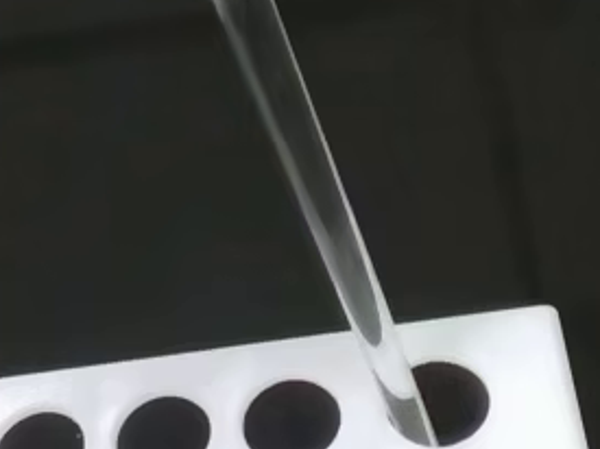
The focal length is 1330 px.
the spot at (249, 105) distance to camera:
47.3 centimetres.
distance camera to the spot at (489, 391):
29.1 centimetres.
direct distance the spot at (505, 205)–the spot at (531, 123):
3.5 centimetres.
